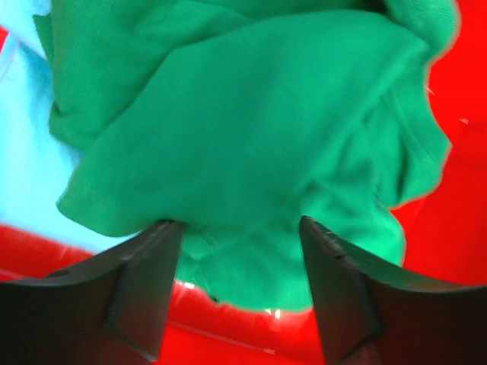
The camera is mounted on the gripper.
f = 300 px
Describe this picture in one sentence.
Two dark gripper fingers are at the bottom of the view, near a crumpled green cloth that lies partly over a light blue one on a shiny red surface.

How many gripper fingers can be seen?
Two fingers

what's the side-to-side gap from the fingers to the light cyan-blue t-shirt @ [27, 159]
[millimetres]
left: 110 mm

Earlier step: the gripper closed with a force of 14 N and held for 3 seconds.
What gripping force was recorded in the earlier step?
The recorded gripping force was 14 N.

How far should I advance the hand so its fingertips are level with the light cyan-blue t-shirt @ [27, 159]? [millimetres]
about 25 mm

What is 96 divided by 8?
96 divided by 8 is 12.

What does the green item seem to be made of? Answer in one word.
Fabric

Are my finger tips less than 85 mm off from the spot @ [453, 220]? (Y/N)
N

